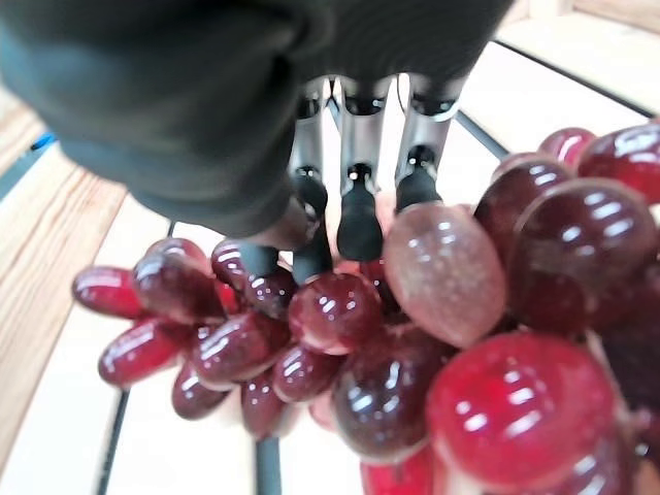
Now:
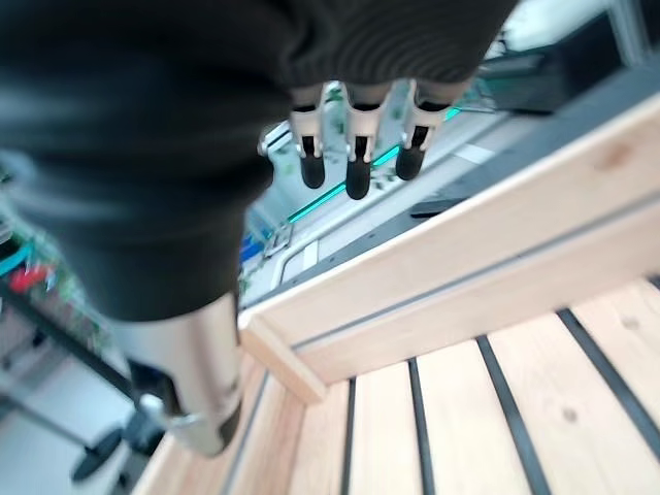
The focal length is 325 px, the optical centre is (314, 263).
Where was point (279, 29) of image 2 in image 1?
on the gripper
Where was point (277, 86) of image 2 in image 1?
on the gripper
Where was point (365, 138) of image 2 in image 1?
moved
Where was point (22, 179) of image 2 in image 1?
moved
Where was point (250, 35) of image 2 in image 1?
on the gripper
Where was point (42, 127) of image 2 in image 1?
moved
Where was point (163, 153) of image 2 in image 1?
on the gripper
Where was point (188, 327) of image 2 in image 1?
moved
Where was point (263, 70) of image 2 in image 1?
on the gripper
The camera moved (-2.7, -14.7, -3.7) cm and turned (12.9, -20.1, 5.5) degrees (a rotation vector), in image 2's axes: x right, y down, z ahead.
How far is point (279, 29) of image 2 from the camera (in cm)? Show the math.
In image 1: it moves with the camera, so can't triangulate
Depth by eye: about 5.1 cm
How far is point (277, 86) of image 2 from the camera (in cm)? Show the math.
In image 1: it moves with the camera, so can't triangulate
Depth by eye: about 5.8 cm
